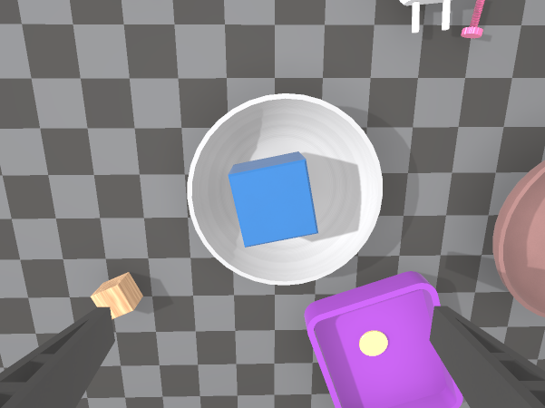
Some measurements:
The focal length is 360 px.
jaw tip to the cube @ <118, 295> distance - 18.5 cm
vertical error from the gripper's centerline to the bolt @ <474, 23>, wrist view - 11.6 cm up
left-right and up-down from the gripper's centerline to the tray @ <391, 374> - 10.3 cm right / 15.3 cm down
